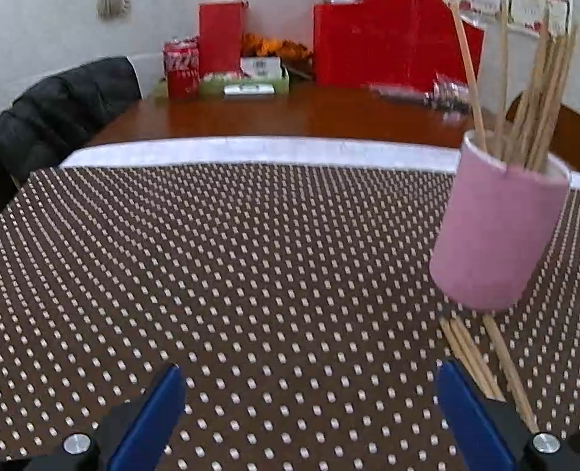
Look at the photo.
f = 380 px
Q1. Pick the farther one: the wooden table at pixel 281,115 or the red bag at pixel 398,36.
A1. the red bag

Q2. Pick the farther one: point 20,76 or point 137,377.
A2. point 20,76

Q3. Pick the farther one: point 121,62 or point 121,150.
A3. point 121,62

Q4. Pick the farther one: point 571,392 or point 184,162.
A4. point 184,162

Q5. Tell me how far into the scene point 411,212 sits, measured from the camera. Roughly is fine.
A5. roughly 35 cm

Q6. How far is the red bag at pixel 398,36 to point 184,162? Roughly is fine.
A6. roughly 62 cm

